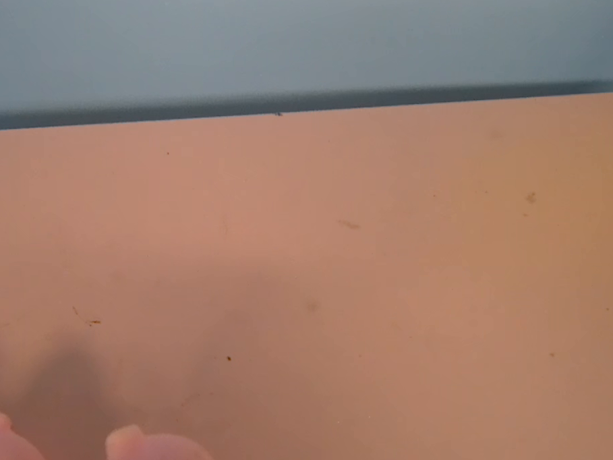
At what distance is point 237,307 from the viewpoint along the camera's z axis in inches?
6.04

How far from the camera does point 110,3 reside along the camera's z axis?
291 millimetres

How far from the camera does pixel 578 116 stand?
24.9 cm

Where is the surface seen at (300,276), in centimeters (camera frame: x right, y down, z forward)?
(-0.3, 1.6, 16.6)

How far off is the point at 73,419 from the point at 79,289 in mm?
46

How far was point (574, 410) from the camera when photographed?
0.15 m

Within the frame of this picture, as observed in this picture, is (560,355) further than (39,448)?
Yes

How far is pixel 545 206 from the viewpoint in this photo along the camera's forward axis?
20.5 centimetres

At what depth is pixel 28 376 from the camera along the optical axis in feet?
0.41

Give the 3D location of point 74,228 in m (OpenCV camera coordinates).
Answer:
(-0.092, -0.001, 0.167)

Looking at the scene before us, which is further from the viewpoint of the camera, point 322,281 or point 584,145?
point 584,145

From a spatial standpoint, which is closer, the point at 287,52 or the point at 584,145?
the point at 584,145

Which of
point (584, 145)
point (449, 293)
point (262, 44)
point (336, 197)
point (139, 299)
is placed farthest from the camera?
point (262, 44)

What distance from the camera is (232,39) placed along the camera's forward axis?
0.32 meters

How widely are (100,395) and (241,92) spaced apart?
25.6cm

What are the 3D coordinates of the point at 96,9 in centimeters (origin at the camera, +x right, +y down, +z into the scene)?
(-13.8, -13.5, 29.1)

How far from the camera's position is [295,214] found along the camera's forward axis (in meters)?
0.19

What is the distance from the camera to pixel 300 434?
0.13 meters

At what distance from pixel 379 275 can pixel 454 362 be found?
0.04 m

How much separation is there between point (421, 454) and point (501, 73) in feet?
0.92

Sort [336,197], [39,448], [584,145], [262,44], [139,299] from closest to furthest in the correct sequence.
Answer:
1. [39,448]
2. [139,299]
3. [336,197]
4. [584,145]
5. [262,44]

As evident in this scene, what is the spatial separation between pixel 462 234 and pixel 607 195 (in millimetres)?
62
